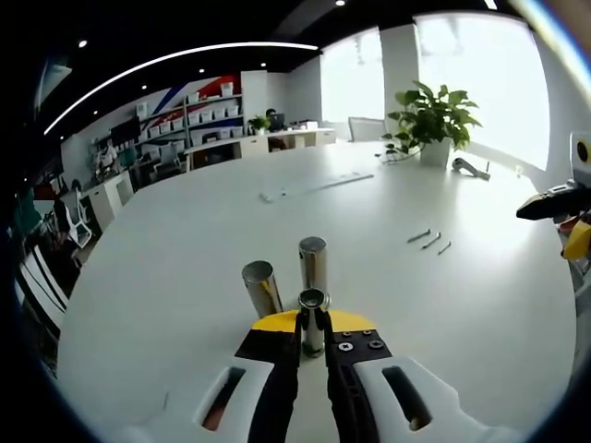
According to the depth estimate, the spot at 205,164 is 4.1 m from the camera.
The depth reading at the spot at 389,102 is 2.3 m.
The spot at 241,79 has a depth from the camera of 3.9 m.
